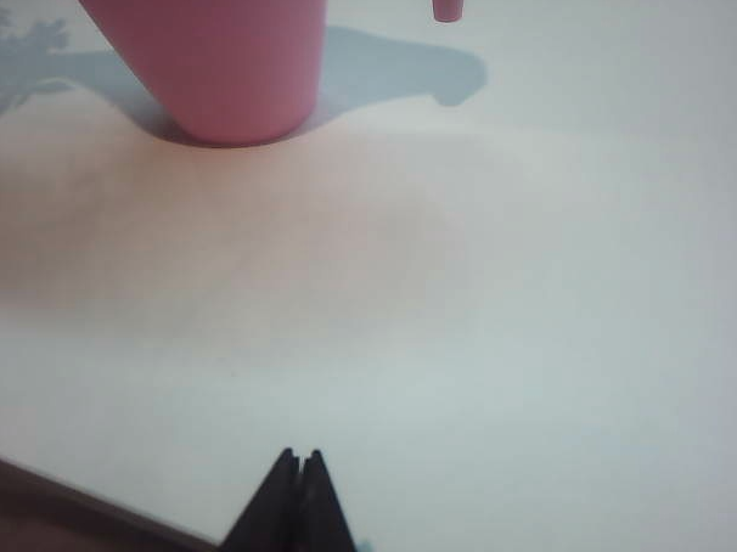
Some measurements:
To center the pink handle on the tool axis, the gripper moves 4.7 cm right and 4.9 cm up.
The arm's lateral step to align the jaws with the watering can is 3.8 cm left.
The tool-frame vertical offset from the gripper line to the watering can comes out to 2.9 cm up.
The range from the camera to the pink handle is 25.0 cm.
